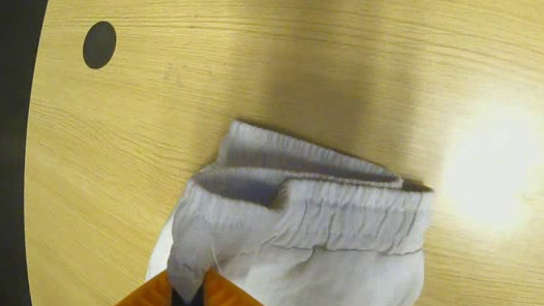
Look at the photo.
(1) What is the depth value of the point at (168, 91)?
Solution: It's about 0.274 m away.
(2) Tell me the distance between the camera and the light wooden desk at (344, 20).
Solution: The depth is 0.214 m.
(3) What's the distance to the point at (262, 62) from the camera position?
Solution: Somewhere near 0.240 m.
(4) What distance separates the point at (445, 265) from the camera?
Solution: 0.202 m.
